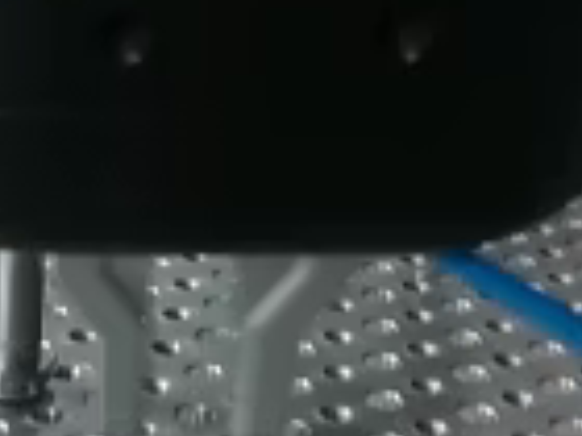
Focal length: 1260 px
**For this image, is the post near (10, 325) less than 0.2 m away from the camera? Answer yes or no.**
no

